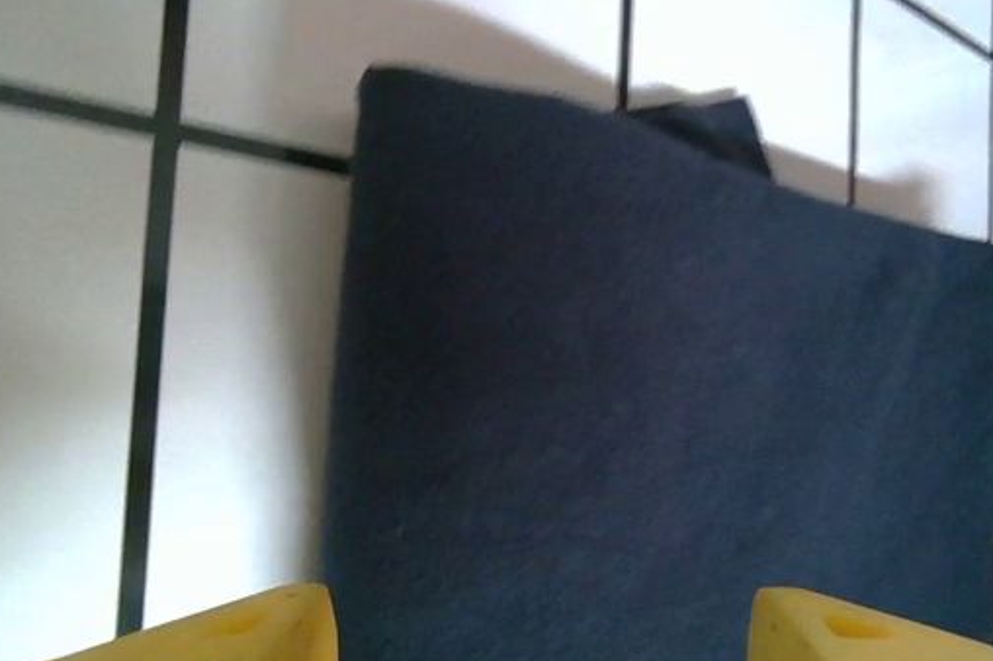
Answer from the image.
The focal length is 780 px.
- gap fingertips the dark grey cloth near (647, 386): 3.5 inches
